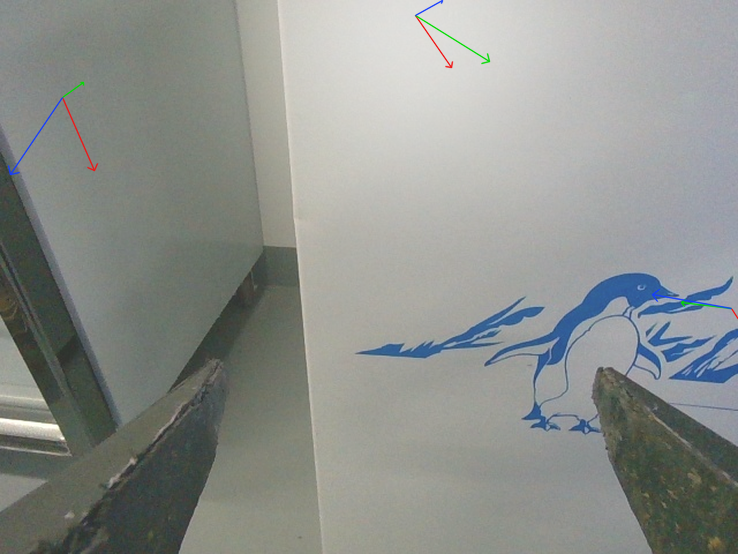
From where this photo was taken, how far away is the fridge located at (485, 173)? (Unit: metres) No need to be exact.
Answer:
The camera is 0.24 m from the fridge located at (485, 173).
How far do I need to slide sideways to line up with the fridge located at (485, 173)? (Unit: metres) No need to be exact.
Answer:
0.05 m right.
